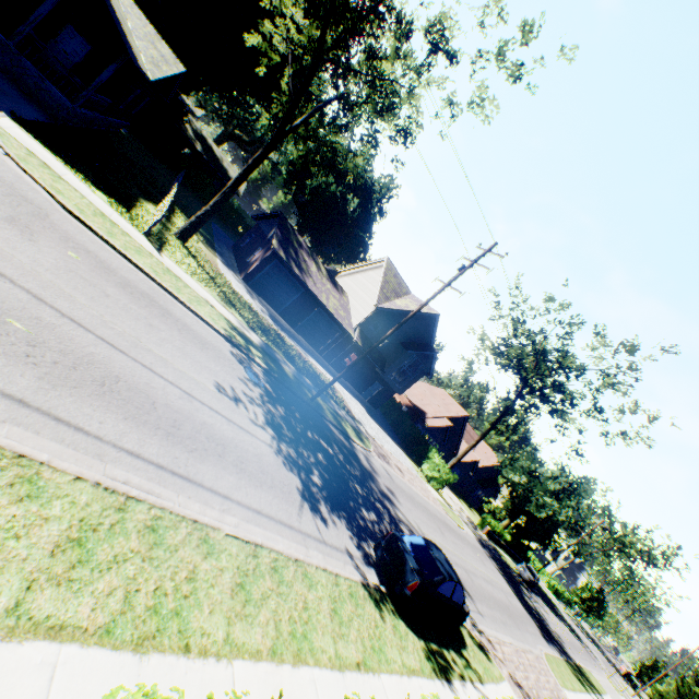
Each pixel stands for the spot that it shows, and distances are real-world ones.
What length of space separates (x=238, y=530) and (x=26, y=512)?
11.4 ft

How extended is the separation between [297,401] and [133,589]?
1190 centimetres

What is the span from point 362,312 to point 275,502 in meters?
25.4

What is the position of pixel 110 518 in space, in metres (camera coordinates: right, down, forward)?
(-3.22, 2.28, 4.72)

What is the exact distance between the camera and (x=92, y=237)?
10.5 m

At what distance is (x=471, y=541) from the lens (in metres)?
29.1

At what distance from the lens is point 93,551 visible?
13.9 feet

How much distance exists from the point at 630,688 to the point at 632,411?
6381 cm

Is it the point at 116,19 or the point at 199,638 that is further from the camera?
the point at 116,19

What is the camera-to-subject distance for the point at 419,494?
24781 millimetres

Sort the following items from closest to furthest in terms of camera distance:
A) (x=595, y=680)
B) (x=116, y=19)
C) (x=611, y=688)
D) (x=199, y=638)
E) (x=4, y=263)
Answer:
(x=199, y=638) → (x=4, y=263) → (x=116, y=19) → (x=595, y=680) → (x=611, y=688)

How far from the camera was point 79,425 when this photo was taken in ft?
18.0

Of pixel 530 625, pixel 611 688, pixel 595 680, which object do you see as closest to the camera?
pixel 530 625

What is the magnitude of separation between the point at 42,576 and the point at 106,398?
3.32m

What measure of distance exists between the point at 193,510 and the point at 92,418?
231 cm

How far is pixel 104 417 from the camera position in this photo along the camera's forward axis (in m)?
6.01

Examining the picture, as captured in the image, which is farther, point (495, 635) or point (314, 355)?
point (314, 355)

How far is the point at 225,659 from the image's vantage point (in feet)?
15.3

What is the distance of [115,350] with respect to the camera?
7.57 m

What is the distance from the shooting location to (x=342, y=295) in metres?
34.2

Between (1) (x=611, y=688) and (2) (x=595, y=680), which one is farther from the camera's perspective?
(1) (x=611, y=688)

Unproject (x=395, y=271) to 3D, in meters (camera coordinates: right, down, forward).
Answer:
(4.84, -8.14, 36.44)

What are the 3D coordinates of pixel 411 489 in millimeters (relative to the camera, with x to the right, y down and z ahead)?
(4119, 9368, 23328)
